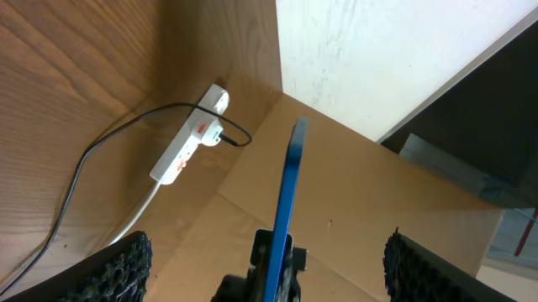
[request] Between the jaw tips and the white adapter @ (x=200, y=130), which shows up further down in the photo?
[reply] the jaw tips
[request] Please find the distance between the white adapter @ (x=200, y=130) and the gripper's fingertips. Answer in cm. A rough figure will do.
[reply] 42
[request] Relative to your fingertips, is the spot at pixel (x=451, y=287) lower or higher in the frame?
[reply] lower
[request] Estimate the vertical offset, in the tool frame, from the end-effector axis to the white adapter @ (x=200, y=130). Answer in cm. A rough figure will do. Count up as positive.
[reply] -11
